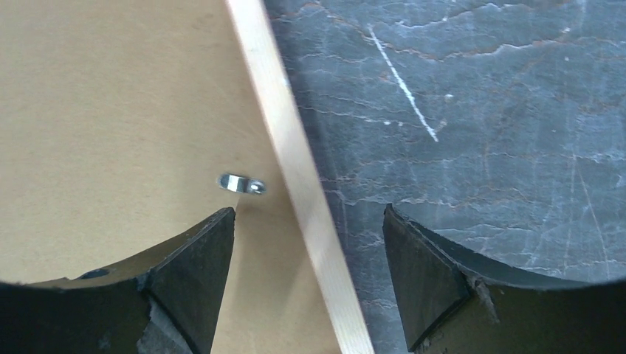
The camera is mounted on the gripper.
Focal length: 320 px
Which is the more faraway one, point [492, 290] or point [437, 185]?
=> point [437, 185]
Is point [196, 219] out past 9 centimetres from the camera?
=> Yes
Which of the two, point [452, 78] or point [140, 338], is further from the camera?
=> point [452, 78]
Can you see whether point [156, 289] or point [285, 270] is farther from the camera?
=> point [285, 270]
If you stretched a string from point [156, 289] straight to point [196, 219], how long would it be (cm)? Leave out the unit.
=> 9.1
